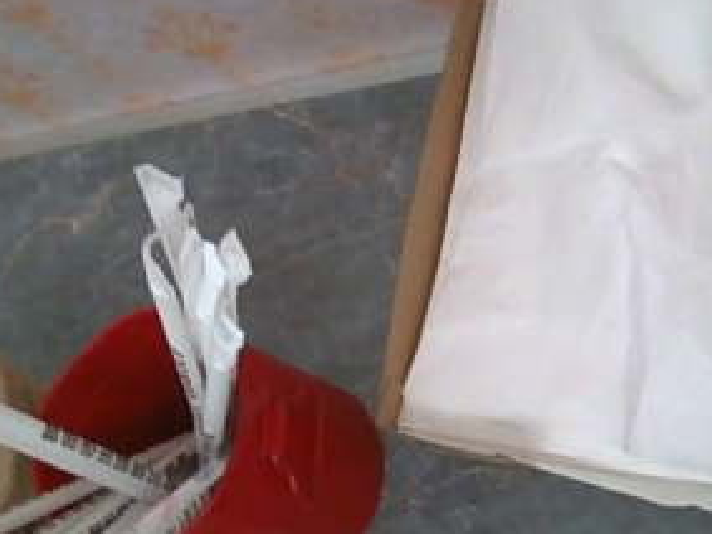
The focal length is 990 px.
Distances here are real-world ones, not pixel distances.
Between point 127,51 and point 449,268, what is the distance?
253 mm

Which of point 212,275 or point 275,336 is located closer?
point 212,275

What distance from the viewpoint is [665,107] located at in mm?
379

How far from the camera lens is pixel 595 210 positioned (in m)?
0.38

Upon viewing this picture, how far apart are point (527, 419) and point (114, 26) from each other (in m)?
0.32

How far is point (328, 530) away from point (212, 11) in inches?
10.76

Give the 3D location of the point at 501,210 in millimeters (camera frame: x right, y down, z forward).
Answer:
(61, -23, 409)

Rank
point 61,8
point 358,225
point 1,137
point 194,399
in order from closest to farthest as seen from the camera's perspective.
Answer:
point 194,399, point 358,225, point 61,8, point 1,137

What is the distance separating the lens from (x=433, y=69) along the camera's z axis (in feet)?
1.66

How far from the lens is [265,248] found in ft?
1.69

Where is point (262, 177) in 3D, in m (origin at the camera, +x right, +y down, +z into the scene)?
(-0.049, -0.047, 0.532)

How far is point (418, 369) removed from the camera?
0.40m

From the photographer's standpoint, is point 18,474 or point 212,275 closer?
point 212,275

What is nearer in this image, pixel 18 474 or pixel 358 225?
pixel 18 474

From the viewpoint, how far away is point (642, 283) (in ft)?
1.17

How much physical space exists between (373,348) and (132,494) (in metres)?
0.14

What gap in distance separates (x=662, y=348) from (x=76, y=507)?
0.22 metres

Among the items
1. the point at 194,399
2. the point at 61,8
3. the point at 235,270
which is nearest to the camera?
the point at 235,270

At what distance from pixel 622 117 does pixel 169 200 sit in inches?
7.61

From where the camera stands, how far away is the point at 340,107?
0.52 metres

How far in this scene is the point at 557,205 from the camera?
392 millimetres

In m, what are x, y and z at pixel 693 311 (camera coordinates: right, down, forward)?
(0.122, 0.016, 0.346)

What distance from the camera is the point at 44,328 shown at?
1.876 feet
